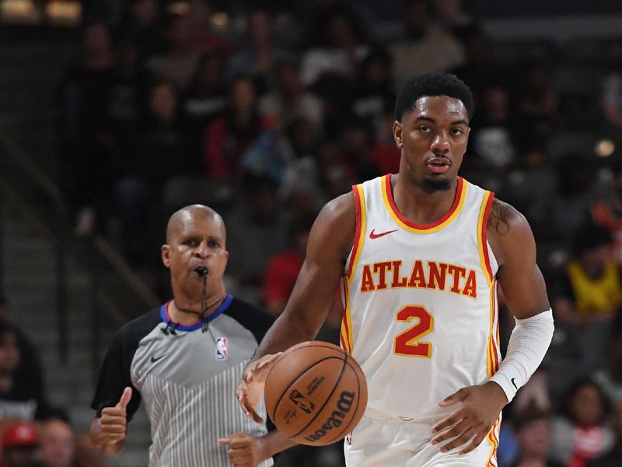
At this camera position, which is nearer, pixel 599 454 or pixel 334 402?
pixel 334 402

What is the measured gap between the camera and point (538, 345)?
357 inches

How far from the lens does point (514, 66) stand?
881 inches

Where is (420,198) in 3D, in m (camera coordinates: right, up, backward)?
(0.41, 0.13, -9.06)

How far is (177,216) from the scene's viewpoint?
10797mm

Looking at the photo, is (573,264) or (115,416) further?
(573,264)

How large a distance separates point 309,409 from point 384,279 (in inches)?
30.4

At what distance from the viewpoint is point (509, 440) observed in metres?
17.3

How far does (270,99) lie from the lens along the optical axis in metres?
21.2

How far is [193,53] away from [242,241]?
12.4 ft

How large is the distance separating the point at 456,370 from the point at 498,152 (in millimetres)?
12210

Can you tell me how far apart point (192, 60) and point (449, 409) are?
45.2ft

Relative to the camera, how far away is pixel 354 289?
355 inches

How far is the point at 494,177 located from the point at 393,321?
11.5 m

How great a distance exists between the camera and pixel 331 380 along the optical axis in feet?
27.1

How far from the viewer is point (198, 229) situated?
10555 mm

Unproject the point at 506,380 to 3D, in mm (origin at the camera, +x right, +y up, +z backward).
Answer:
(704, -530, -8711)

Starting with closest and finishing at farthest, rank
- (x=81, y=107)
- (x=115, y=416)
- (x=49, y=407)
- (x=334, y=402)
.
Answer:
1. (x=334, y=402)
2. (x=115, y=416)
3. (x=49, y=407)
4. (x=81, y=107)

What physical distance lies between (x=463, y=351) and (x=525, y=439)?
8.61 metres

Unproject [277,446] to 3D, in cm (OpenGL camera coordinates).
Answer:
(-14, -88, -996)

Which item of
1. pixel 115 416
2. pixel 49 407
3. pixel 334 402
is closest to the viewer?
pixel 334 402

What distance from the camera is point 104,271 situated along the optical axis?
20609 millimetres

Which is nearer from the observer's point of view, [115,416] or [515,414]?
[115,416]
